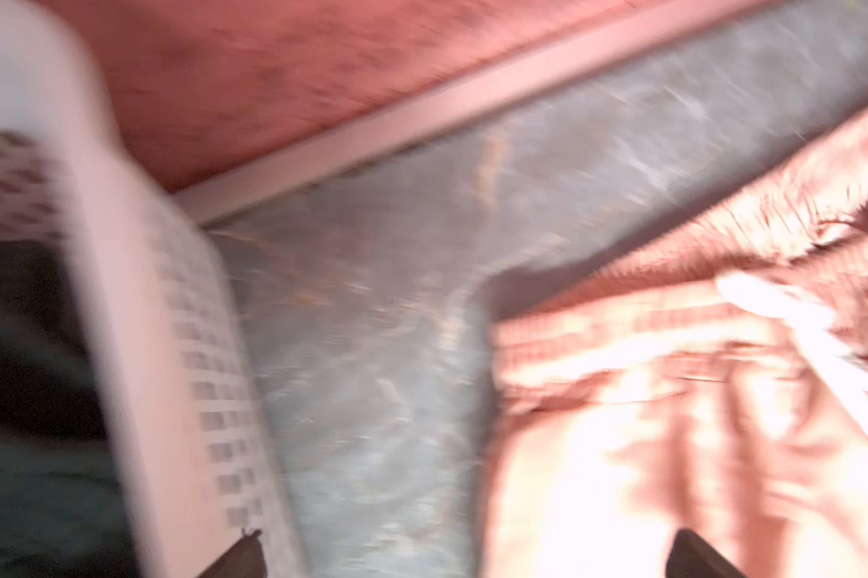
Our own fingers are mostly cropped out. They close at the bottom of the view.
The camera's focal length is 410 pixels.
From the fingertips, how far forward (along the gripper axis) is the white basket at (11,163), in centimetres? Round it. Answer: 9 centimetres
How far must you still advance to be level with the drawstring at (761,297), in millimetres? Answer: 85 millimetres
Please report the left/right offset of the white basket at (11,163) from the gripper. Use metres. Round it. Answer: 0.16 metres left
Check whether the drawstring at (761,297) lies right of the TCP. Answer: yes
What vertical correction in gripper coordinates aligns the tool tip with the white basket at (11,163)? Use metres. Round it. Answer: 0.07 metres up
